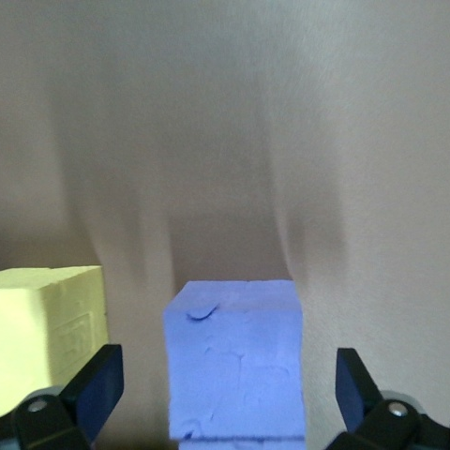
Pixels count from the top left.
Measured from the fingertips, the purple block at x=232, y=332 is 3.0 centimetres away.
